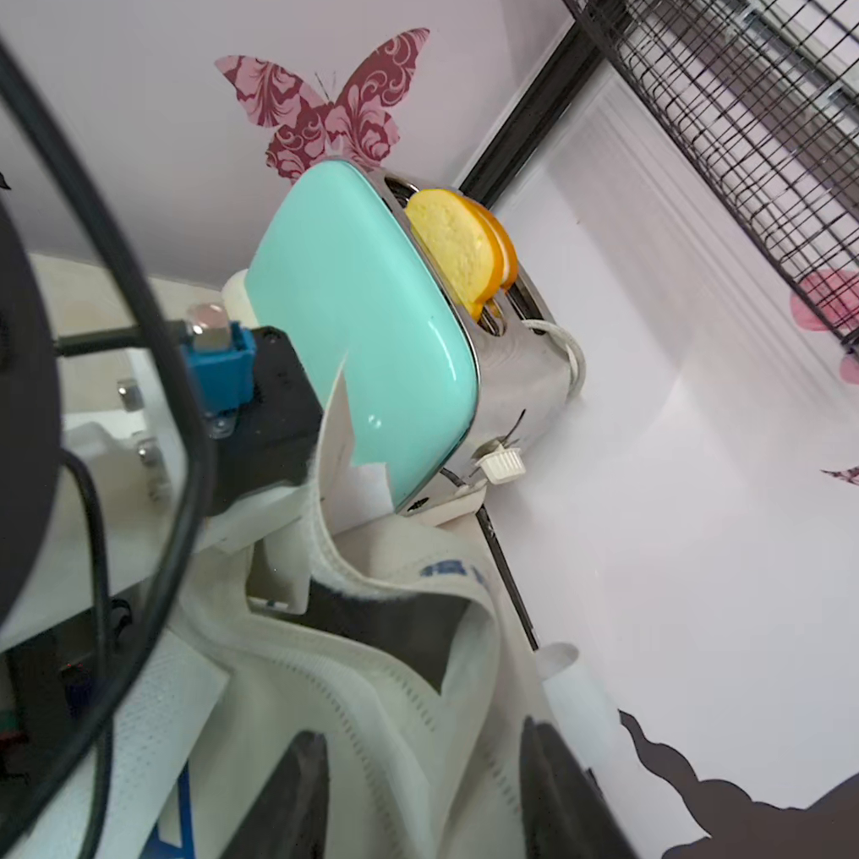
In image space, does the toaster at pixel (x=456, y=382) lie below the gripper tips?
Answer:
no
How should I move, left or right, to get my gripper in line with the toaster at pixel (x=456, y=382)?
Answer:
right
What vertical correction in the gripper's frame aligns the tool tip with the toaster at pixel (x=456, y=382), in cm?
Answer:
5.1 centimetres down
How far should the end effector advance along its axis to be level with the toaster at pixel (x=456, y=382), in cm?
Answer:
about 29.1 centimetres
